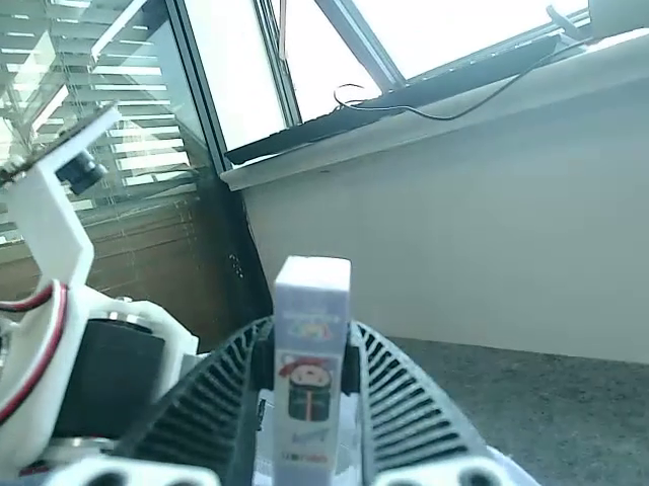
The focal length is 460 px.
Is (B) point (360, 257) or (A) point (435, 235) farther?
(B) point (360, 257)

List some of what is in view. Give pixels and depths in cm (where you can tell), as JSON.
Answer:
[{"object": "bright window", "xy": [426, 30]}, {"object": "little eraser", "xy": [312, 294], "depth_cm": 10.8}]

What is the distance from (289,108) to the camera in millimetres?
793

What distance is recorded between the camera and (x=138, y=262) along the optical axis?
25.49 inches

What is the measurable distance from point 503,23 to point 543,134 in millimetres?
491

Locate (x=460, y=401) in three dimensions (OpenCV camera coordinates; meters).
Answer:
(0.117, 0.149, 0.433)

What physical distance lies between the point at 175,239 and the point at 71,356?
23.24 inches

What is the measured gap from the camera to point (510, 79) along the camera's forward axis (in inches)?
14.58

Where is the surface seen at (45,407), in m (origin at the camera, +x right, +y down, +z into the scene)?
(-0.073, 0.041, 0.114)

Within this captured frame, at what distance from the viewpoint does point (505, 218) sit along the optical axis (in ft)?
1.453

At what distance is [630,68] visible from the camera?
12.49 inches

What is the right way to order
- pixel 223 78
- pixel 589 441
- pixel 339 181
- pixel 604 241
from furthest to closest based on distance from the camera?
1. pixel 223 78
2. pixel 339 181
3. pixel 604 241
4. pixel 589 441

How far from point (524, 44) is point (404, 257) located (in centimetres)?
26.1

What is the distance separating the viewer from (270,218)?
0.684m

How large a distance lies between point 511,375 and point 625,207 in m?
0.190

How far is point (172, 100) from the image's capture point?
2.270ft

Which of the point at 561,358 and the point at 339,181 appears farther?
the point at 339,181

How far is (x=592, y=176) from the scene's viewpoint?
379 mm
